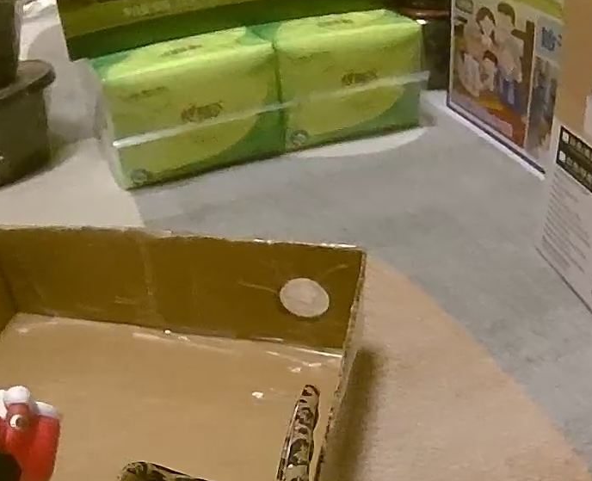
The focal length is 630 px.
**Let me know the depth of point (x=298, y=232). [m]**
0.431 m

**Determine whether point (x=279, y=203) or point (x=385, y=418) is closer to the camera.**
point (x=385, y=418)

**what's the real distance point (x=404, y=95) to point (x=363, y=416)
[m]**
0.324 m

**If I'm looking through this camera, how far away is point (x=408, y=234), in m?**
0.423 m

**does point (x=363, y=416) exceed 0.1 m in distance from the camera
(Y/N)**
Y

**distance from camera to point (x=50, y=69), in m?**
0.524 m

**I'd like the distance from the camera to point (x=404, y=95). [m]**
0.537 m

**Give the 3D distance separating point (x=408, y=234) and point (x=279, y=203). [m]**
0.097 m

